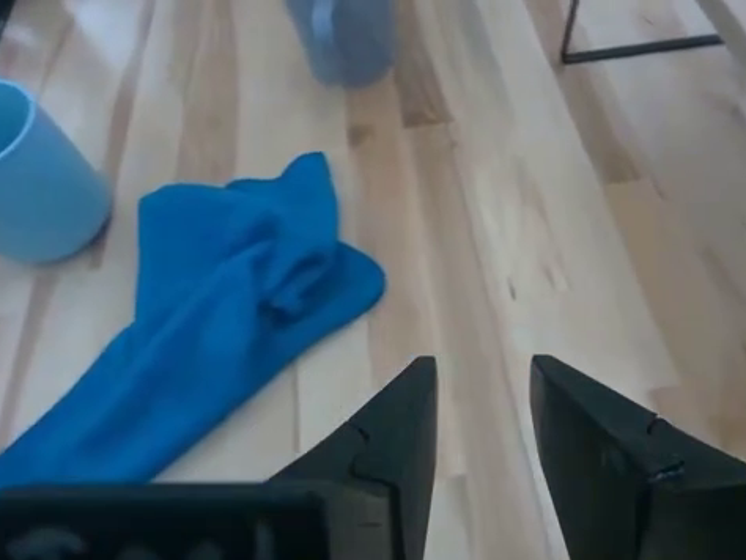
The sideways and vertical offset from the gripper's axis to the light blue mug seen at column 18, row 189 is 25cm left and 0cm up.
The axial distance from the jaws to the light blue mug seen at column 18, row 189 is 20cm.
